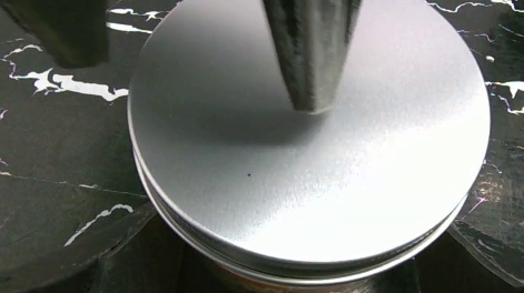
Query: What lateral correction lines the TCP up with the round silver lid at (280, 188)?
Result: Left 3 millimetres.
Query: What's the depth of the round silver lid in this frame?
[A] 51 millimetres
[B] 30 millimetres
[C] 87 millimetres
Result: C
